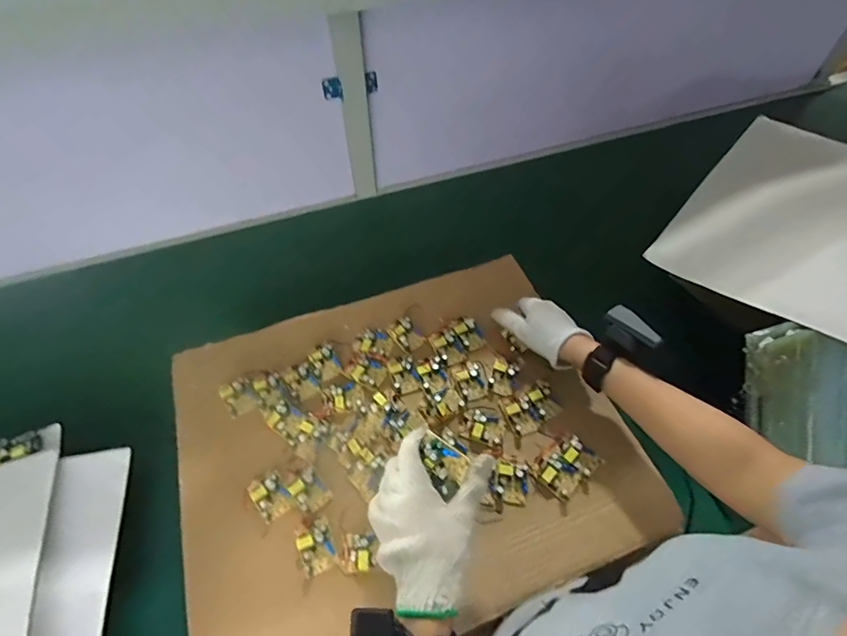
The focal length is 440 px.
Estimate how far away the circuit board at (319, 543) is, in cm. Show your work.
Edges: (303, 523), (319, 574)
Real span ≈ 5.5 cm
Span in the image = √((319 - 303)² + (574 - 523)²) = 53 px
Distance = focal length · real span / span in the image = 440 · 5.5 / 53 = 45.7 cm
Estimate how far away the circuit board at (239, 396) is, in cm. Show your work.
Edges: (231, 381), (246, 412)
Real span ≈ 4.3 cm
Span in the image = √((246 - 231)² + (412 - 381)²) = 34 px
Distance = focal length · real span / span in the image = 440 · 4.3 / 34 = 55.6 cm
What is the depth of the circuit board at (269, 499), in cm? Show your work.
Edges: (256, 478), (277, 518)
Real span ≈ 4.9 cm
Span in the image = √((277 - 256)² + (518 - 478)²) = 45 px
Distance = focal length · real span / span in the image = 440 · 4.9 / 45 = 47.9 cm
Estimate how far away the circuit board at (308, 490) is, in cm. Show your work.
Edges: (297, 472), (323, 507)
Real span ≈ 4.8 cm
Span in the image = √((323 - 297)² + (507 - 472)²) = 44 px
Distance = focal length · real span / span in the image = 440 · 4.8 / 44 = 48.0 cm
